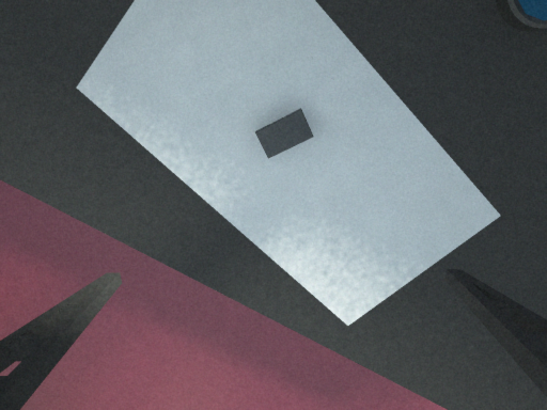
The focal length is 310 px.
<question>In this picture, how far from the camera is the block at <284, 133> (meters)? Roughly is fine.</question>
<answer>About 0.36 m.</answer>
<question>what is distance of the surface at <500, 290> to the camera
Give it in meters. Roughly is fine.</question>
<answer>About 0.43 m.</answer>
<question>The surface at <106, 337> nearer to the lens than the surface at <177, 174>? (yes/no)</question>
<answer>No.</answer>
<question>In terms of distance from the camera, does the surface at <408, 308> exceed the surface at <540, 49>? (yes/no)</question>
<answer>Yes.</answer>
<question>Let me know whether the surface at <366, 1> is farther from the camera than 0.7 m. (yes/no)</question>
<answer>No.</answer>
